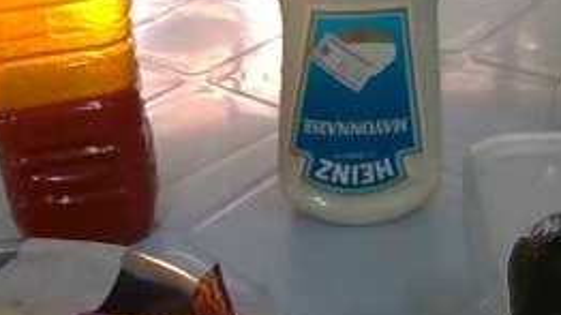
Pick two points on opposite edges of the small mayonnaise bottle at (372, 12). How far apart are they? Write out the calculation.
True size ≈ 5.3 cm
Edge pixels: (281, 12), (437, 12)
Size in pixels = 437 − 281 = 156 px
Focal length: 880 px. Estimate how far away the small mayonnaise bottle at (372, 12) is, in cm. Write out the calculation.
Distance = focal length × true size ÷ size in pixels = 880 × 5.3 ÷ 156 = 29.9 cm
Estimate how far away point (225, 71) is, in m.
0.491
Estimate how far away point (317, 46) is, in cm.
29.5
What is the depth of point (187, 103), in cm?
45.6
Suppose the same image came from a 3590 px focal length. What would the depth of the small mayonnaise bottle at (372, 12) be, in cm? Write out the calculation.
Distance = focal length × true size ÷ size in pixels = 3590 × 5.3 ÷ 156 = 122.0 cm
